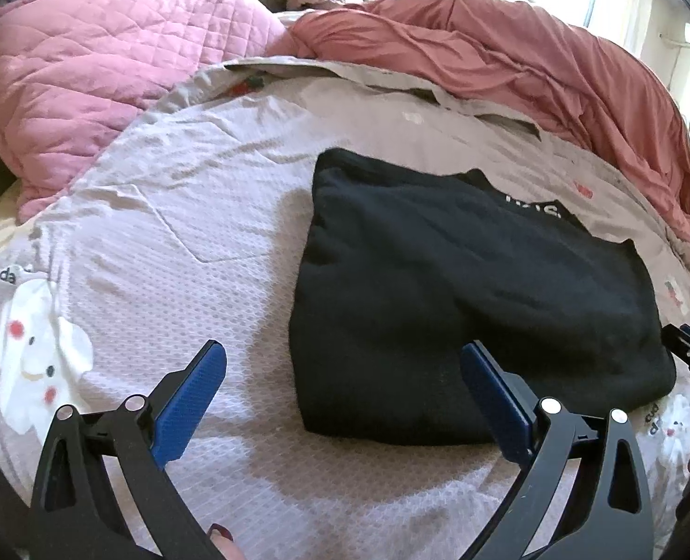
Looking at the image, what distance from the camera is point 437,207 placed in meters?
0.201

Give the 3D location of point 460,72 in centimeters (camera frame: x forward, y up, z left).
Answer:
(41.3, 39.6, -22.5)

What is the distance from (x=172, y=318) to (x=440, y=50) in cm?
61.4

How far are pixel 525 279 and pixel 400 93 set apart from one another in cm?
39.8

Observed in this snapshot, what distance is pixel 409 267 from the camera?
16.0 cm

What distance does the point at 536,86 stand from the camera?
406mm

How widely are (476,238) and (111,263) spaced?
10.26 inches

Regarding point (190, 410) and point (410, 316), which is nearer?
point (190, 410)

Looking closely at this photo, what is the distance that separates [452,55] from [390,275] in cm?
53.7

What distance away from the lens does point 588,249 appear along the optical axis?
0.217 m

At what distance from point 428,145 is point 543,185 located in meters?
0.185

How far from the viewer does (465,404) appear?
0.400ft

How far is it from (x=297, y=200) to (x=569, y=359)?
239mm

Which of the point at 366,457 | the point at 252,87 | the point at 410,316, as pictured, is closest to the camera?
the point at 366,457

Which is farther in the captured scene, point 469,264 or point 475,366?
point 469,264

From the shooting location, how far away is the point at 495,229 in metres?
0.198

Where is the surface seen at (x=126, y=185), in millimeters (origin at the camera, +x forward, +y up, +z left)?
(205, 88, 209)

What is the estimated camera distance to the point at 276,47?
0.454m

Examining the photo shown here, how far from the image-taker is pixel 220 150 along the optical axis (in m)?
0.255

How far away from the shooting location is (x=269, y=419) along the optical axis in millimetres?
120

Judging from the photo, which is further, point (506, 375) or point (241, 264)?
point (241, 264)

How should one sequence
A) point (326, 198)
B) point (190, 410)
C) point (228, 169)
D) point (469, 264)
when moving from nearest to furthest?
point (190, 410), point (469, 264), point (326, 198), point (228, 169)

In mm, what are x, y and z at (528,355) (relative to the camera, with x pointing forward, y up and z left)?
(143, -47, -109)
